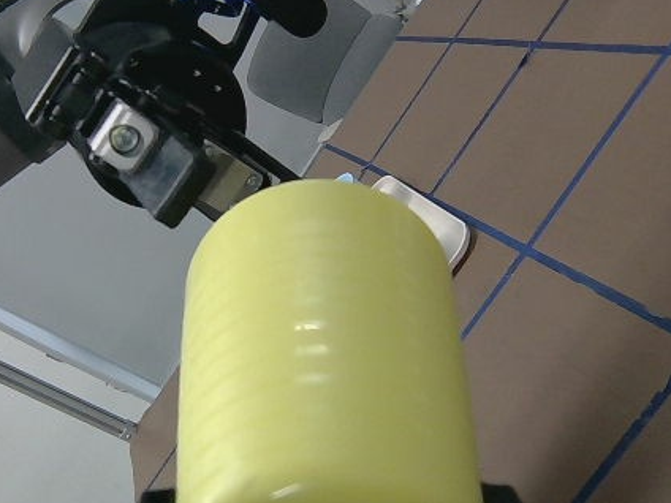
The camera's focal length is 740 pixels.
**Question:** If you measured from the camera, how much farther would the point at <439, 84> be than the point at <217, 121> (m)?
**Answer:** approx. 0.842 meters

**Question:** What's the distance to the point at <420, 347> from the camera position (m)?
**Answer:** approx. 0.150 meters

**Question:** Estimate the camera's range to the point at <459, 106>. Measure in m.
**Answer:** approx. 1.058 meters

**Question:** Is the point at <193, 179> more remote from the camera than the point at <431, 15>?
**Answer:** no

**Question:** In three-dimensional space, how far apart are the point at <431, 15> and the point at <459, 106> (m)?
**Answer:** approx. 0.342 meters

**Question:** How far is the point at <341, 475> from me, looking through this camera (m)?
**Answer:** approx. 0.125 meters

